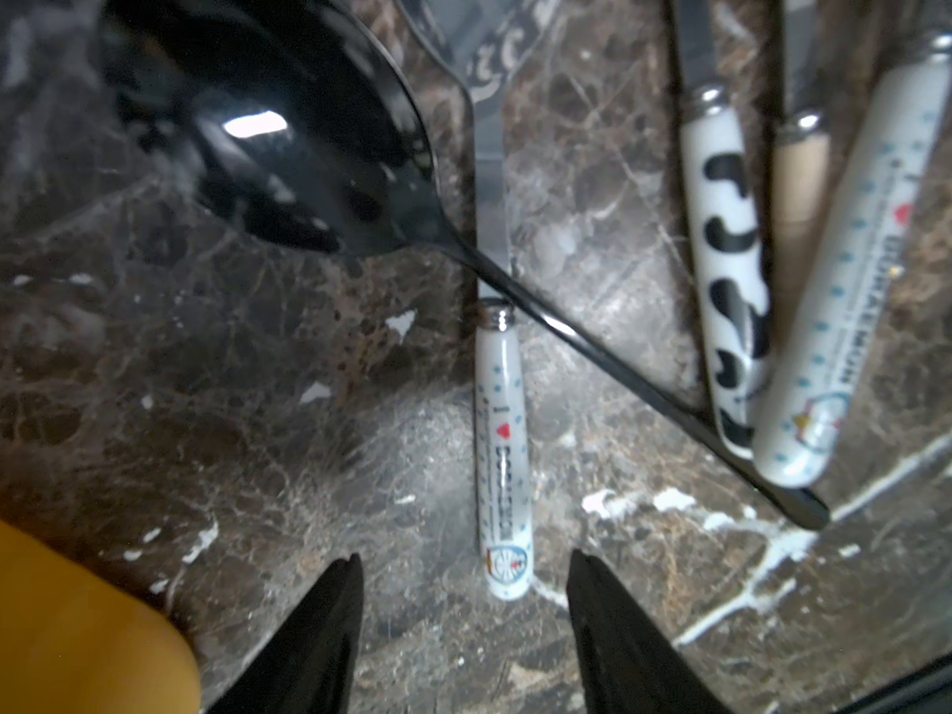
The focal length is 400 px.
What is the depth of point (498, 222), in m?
0.092
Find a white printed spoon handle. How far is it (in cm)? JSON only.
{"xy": [716, 187], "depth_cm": 8.5}
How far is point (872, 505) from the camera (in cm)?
13.6
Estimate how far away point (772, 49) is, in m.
0.085
